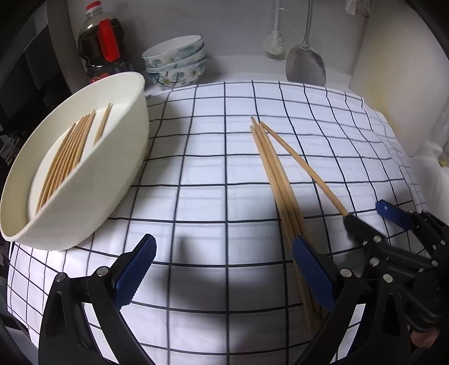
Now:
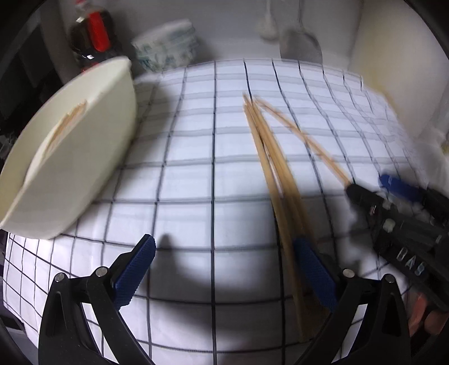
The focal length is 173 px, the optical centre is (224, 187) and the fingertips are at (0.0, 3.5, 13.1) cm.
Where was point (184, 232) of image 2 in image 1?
[201, 250]
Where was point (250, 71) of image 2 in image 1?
[258, 94]
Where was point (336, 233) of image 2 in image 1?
[334, 253]
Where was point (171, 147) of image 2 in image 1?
[185, 170]
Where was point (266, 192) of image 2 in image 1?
[275, 217]
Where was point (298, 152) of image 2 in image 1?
[302, 180]
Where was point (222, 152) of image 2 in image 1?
[234, 177]
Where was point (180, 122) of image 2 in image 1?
[192, 144]
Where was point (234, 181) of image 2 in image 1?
[245, 206]
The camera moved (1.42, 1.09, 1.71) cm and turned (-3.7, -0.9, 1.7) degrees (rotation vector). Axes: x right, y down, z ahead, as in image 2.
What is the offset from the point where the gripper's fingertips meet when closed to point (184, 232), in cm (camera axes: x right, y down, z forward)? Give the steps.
Match in image 1: (201, 250)
Lens distortion: small
With the camera's turn undone = (201, 250) rotated by (3.7, 0.9, -1.7) degrees = (206, 238)
Shift in x = 206 − 184 = 22 px
Pixels from centre = 206 − 224 = -18 px
Depth = (focal length × move right − pixels from centre × move ahead) / shift = (173 × 1.42 − (-18) × 1.71) / 22 = (245.66 − (-30.78)) / 22 = 276.44 / 22 = 12.6 cm
Right of the camera ≈ -3.1 cm
Down from the camera ≈ 3.4 cm
From the fingertips = (right, down, depth) − fingertips = (-3.1, 3.4, 12.6) − (0.0, 3.5, 13.1) = (-3.1, -0.1, -0.5) cm
Between the fingers? maybe
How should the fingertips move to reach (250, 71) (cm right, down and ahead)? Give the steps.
Match in image 1: (258, 94)
Lens distortion: too large to triangulate
Estimated depth ≈ 22.3 cm
Right of the camera ≈ 4.0 cm
Down from the camera ≈ -18.2 cm
From the fingertips = (right, down, depth) − fingertips = (4.0, -18.2, 22.3) − (0.0, 3.5, 13.1) = (4.0, -21.7, 9.2) cm
Between the fingers? no
